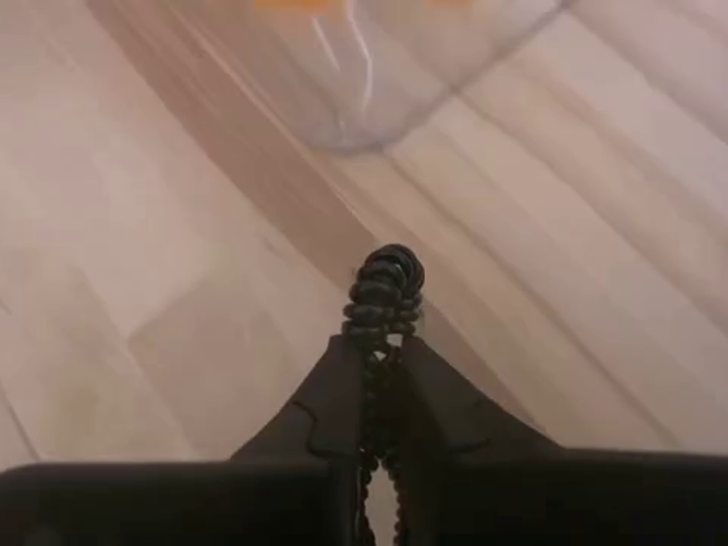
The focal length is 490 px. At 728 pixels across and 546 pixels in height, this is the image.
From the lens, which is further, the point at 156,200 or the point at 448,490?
the point at 156,200

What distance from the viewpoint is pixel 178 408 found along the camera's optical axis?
163mm

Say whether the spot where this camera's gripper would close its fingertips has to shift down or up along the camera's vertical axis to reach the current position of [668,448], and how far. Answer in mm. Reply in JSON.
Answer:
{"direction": "down", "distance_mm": 33}

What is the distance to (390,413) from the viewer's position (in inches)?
3.56

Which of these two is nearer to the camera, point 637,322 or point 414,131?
point 637,322

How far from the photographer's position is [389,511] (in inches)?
6.00

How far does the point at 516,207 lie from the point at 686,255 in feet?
0.183

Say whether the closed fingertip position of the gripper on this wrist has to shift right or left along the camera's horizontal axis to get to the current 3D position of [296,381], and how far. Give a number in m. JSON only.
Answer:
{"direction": "left", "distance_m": 0.024}

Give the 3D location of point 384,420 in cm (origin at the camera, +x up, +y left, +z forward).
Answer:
(-2.8, -0.4, 9.4)

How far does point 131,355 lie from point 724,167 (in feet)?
0.706

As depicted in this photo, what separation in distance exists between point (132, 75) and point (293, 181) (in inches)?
3.43

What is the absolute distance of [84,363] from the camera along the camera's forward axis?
0.167 meters

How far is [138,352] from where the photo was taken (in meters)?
0.168

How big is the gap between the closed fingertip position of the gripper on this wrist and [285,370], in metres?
0.063

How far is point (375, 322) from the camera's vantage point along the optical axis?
10.5 centimetres

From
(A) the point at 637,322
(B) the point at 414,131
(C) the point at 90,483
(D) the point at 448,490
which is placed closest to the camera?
(C) the point at 90,483

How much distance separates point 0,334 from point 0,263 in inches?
1.12

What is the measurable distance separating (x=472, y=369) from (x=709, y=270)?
83 millimetres

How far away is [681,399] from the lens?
0.517 ft

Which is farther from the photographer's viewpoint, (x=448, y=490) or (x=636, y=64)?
(x=636, y=64)

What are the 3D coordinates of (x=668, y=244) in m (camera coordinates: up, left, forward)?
(0.009, -0.100, 0.170)

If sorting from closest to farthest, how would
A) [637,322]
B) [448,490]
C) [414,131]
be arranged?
[448,490]
[637,322]
[414,131]

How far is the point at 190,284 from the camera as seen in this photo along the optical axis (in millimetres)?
173

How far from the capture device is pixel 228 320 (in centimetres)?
16.9

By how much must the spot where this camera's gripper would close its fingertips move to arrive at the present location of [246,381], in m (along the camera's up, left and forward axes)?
(-0.018, 0.042, 0.055)

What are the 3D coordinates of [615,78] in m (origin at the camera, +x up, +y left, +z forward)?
(0.071, -0.091, 0.187)
